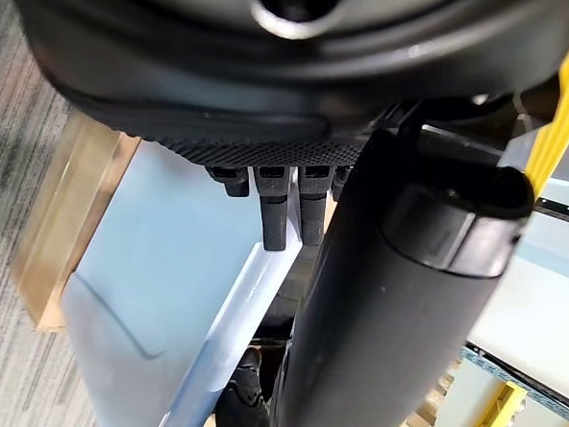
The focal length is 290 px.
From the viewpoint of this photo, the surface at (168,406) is 8.7 inches away.
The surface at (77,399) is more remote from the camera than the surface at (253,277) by 17.6 inches.
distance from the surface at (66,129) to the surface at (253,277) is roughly 17.8 inches
